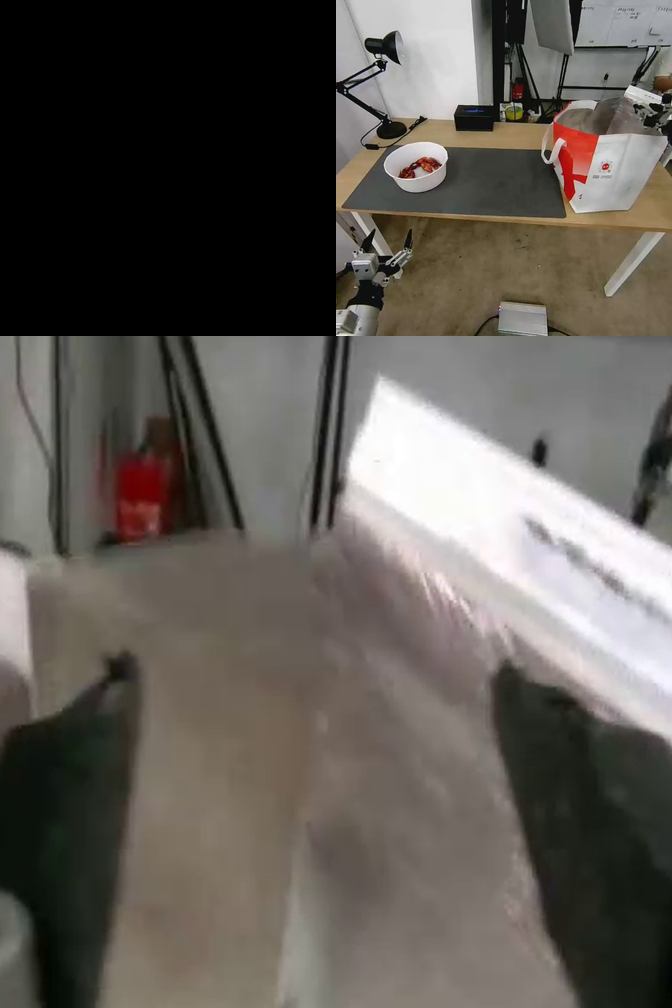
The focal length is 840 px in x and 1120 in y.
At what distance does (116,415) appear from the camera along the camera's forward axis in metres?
2.406

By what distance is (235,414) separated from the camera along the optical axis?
288.9 centimetres

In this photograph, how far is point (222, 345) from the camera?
9.199 feet

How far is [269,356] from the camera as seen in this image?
2.824 meters

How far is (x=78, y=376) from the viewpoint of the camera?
6.217 feet

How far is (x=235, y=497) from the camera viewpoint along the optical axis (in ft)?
9.422

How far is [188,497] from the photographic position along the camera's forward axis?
277.0cm

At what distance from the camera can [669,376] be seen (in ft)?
9.521

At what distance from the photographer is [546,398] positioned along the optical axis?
2.904 m
